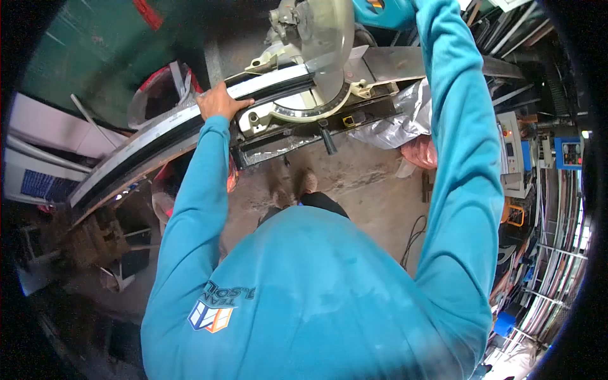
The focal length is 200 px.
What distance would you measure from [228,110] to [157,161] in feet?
0.99

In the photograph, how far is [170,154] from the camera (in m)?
0.49

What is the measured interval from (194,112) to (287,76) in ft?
0.89

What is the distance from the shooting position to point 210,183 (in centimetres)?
33.4

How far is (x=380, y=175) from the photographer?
1.41 m

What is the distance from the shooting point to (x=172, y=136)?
49.1cm

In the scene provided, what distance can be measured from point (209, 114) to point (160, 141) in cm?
22.7

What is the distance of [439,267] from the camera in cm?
17.4

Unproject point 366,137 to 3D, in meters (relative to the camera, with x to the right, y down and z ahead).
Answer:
(0.438, -0.299, 1.224)

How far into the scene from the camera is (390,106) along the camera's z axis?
2.244 feet

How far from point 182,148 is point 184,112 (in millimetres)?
114

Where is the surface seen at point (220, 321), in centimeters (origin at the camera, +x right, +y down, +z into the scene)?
(-8.6, 15.0, 15.6)

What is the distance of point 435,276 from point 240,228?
1.44m

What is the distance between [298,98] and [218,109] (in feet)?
0.78

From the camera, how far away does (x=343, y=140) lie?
1408 millimetres

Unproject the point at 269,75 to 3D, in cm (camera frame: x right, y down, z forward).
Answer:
(-8.4, -28.8, 46.5)

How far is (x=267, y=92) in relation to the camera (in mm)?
496

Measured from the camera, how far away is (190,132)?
1.629ft
